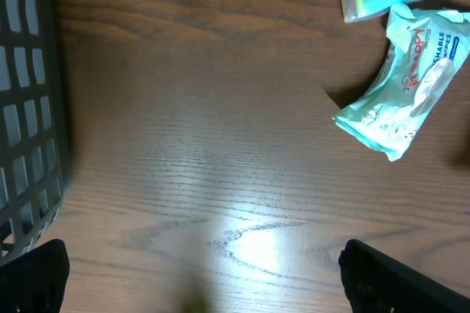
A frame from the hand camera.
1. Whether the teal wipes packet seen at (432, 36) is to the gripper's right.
Yes.
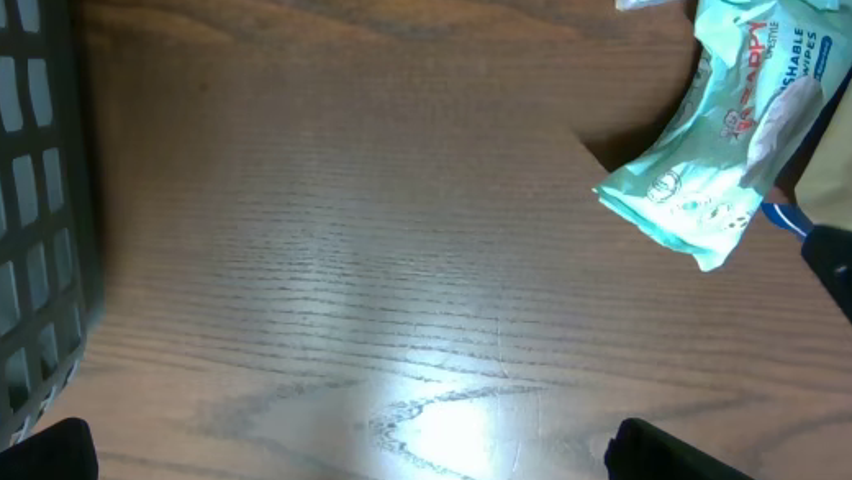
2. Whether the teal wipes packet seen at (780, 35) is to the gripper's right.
Yes.
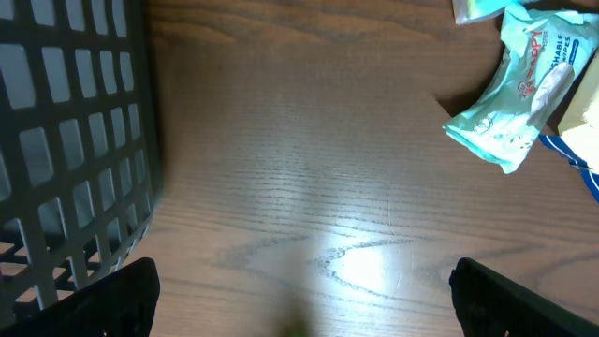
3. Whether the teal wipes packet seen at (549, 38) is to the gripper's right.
Yes.
